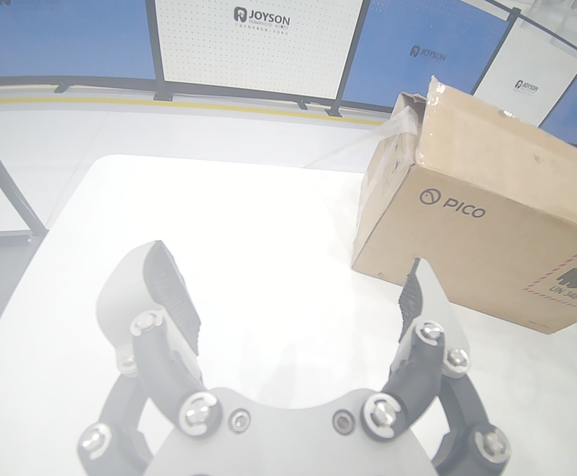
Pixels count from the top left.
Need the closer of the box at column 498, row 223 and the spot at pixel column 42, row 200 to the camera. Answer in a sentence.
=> The box at column 498, row 223 is closer.
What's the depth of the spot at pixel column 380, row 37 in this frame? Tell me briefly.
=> 79.9 in, roughly.
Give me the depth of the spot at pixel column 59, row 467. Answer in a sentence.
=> That's 6.2 in.
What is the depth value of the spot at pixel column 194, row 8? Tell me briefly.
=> Roughly 65.0 in.
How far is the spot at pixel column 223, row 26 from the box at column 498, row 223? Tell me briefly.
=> Roughly 88.7 in in a straight line.
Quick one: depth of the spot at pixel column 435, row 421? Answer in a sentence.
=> I'd estimate 8.6 in.
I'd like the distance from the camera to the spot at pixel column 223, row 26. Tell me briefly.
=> Roughly 69.5 in from the viewpoint.
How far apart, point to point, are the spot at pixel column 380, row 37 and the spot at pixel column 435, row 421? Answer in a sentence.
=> I'd say 104.7 in.
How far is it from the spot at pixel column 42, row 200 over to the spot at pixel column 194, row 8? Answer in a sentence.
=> I'd say 61.8 in.
